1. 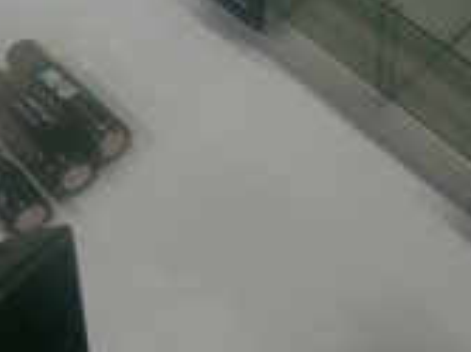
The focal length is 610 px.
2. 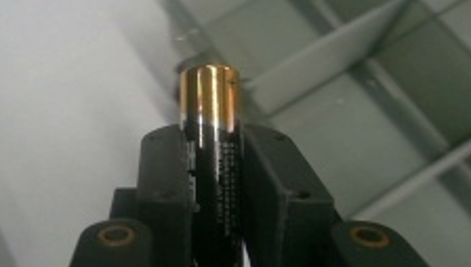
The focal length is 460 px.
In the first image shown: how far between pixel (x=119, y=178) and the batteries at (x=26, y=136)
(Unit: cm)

2.9

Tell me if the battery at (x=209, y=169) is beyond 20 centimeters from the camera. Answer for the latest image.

no

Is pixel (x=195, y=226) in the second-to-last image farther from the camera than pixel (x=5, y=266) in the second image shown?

yes

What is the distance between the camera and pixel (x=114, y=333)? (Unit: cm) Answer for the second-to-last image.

17.0

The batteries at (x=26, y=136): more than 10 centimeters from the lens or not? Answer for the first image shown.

yes

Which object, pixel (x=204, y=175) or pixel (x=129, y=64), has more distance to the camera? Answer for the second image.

pixel (x=129, y=64)

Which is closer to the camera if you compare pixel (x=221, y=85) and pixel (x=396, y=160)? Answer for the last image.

pixel (x=221, y=85)

